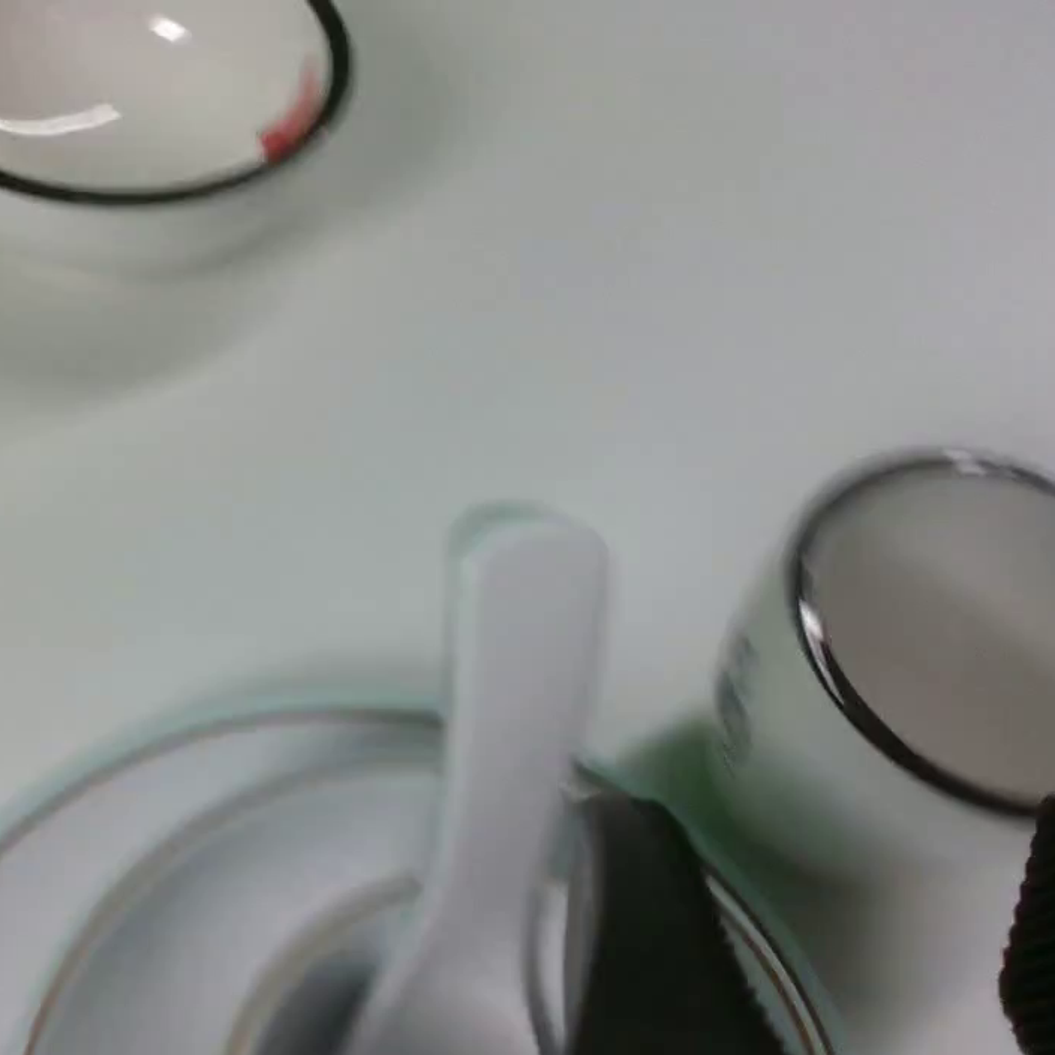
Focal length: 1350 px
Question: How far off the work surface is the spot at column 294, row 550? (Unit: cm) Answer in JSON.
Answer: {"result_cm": 0.0}

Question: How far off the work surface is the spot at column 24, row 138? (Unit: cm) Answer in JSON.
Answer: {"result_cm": 2.7}

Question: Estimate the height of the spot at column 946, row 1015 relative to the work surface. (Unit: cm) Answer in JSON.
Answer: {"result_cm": 0.0}

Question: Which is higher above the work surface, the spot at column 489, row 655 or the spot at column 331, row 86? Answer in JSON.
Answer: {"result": "spot at column 489, row 655"}

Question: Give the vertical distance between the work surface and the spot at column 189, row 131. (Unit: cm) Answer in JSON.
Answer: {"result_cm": 2.1}

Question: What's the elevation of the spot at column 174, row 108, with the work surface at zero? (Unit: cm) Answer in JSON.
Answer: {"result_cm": 2.4}

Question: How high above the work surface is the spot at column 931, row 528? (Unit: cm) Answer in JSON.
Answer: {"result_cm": 7.4}

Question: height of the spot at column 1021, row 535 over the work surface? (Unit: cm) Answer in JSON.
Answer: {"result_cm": 7.1}

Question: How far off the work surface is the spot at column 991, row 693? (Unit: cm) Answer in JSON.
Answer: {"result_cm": 6.9}

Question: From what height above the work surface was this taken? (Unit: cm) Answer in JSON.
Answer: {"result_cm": 24.6}

